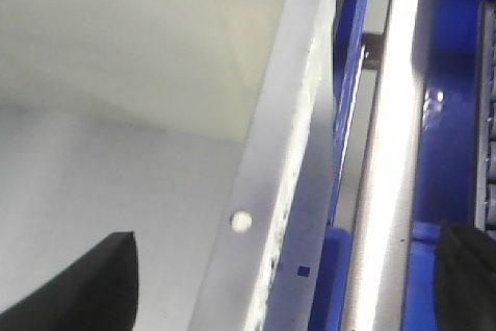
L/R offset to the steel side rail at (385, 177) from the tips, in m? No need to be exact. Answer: 0.07 m right
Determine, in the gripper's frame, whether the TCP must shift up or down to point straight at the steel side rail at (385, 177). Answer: down
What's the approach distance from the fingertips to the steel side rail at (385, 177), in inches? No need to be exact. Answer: 9 in
